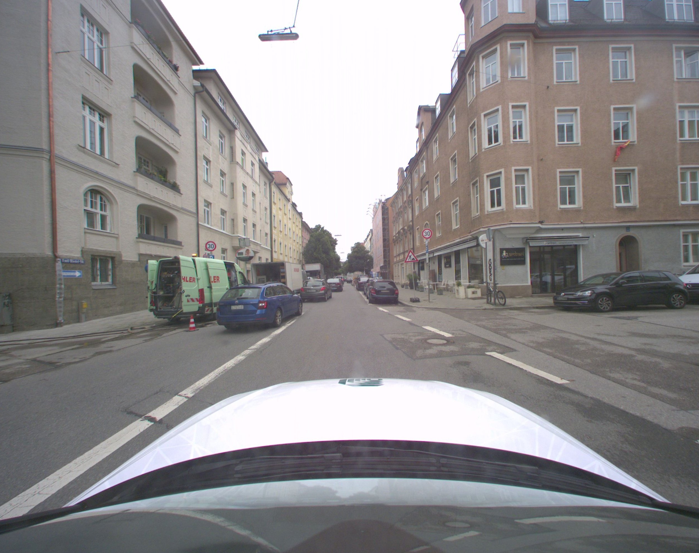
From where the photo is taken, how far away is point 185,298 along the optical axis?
379 inches

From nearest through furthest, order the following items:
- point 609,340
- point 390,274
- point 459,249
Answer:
point 609,340 → point 459,249 → point 390,274

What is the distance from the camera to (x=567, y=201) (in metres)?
14.7

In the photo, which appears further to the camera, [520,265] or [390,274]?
[390,274]

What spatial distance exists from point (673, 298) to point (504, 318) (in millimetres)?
6469

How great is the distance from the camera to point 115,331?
9625mm

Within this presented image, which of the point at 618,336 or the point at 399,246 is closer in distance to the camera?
the point at 618,336

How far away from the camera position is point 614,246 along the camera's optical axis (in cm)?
1414

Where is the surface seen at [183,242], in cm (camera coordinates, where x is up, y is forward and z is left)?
(231, 1905, 1152)

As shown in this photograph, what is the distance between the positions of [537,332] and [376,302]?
34.3ft

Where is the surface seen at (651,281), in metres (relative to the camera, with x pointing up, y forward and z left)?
(-0.17, 9.37, -10.88)

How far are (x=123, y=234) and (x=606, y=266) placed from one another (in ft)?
83.6

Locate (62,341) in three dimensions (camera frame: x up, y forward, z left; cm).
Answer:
(-189, 816, 840)

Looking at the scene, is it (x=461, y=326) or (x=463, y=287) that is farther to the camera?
(x=463, y=287)

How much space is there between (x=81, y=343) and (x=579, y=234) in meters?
21.4

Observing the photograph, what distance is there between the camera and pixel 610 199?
14185 mm

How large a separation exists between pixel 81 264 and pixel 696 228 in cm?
3046

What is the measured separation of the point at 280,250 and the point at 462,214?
34.1 m

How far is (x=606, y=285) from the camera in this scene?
30.9 feet

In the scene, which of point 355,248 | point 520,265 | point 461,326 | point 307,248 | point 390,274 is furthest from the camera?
point 355,248

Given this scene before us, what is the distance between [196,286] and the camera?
1027 cm

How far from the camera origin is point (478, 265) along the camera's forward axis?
1773 cm

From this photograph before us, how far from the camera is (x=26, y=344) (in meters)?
8.08
